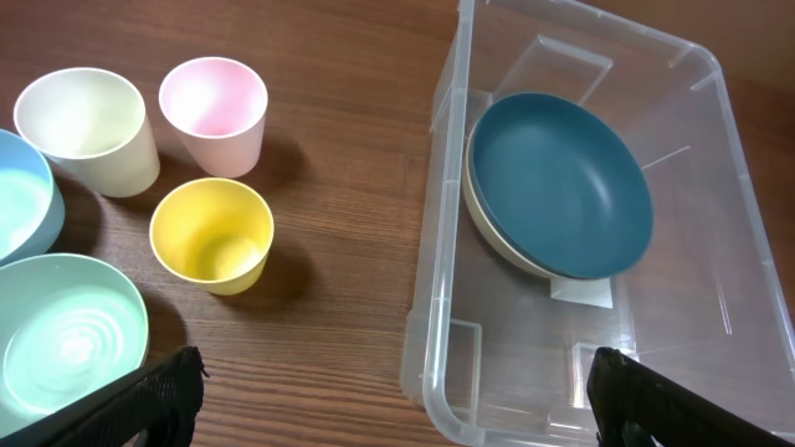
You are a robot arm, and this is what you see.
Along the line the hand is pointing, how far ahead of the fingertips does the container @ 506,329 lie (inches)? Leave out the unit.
9.0
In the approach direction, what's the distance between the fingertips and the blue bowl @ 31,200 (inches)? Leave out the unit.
8.7
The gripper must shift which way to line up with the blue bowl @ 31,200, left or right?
left
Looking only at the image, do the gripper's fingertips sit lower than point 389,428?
no
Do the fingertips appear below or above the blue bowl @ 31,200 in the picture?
below
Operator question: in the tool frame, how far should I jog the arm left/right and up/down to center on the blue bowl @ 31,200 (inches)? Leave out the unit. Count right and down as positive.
-11.5, +2.0
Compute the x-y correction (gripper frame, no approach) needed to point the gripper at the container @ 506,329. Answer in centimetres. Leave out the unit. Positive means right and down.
+10.2, +18.5
